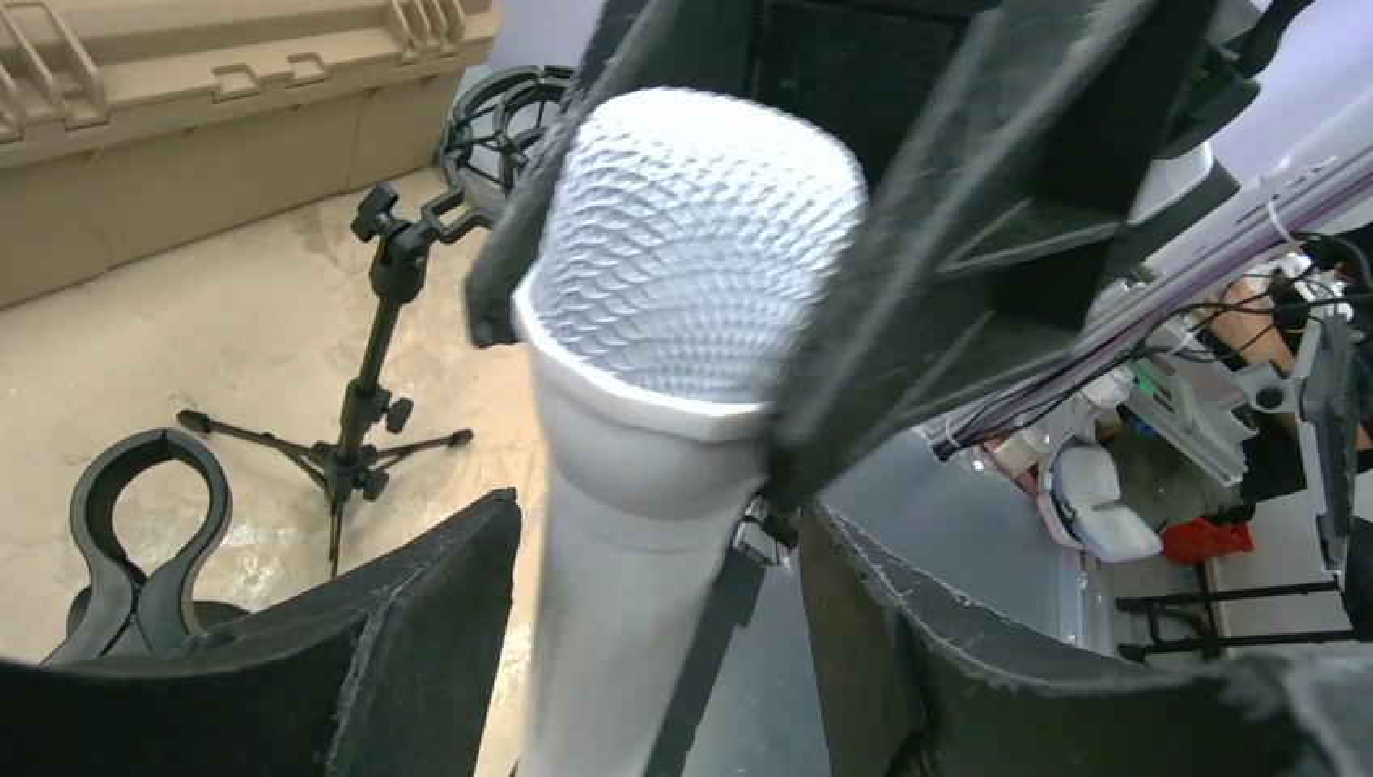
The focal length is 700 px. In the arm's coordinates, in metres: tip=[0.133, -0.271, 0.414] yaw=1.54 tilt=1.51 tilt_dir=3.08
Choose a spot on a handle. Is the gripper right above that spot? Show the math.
Handle: pixel (624, 599)
Going straight down, the gripper lands at: (659, 508)
Offset right in the picture ≈ -0.012 m
Offset up in the picture ≈ -0.027 m
Picture right, in the arm's axes = (cos(yaw), sin(yaw)) = (cos(1.54), sin(1.54)) = (0.031, 1.000)
Picture up, in the arm's axes = (-sin(yaw), cos(yaw)) = (-1.000, 0.031)
Move = offset right × picture right + offset up × picture up = -0.012 × (0.031, 1.000) + (-0.027) × (-1.000, 0.031) = (0.027, -0.013) m
New position = tip + move = (0.133, -0.271) + (0.027, -0.013) = (0.160, -0.284) m
Distance to move = √(0.027² + (-0.013)²) = 0.030 m
Lined up (within 0.02 m)? 0.030 ≥ 0.02, so no
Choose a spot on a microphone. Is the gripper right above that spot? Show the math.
Microphone: pixel (688, 275)
Going straight down, the gripper lands at: (659, 508)
Offset right in the picture ≈ -0.028 m (as if seen from straight overhead; perspective puts the point's pixel right of the landing spot)
Offset up in the picture ≈ -0.009 m (as if seen from straight overhead; perspective puts the point's pixel above the landing spot)
Picture right, in the arm's axes = (cos(yaw), sin(yaw)) = (cos(1.54), sin(1.54)) = (0.031, 1.000)
Picture up, in the arm's axes = (-sin(yaw), cos(yaw)) = (-1.000, 0.031)
Move = offset right × picture right + offset up × picture up = -0.028 × (0.031, 1.000) + (-0.009) × (-1.000, 0.031) = (0.008, -0.028) m
New position = tip + move = (0.133, -0.271) + (0.008, -0.028) = (0.141, -0.299) m
Distance to move = √(0.008² + (-0.028)²) = 0.029 m
Lined up (within 0.02 m)? 0.029 ≥ 0.02, so no
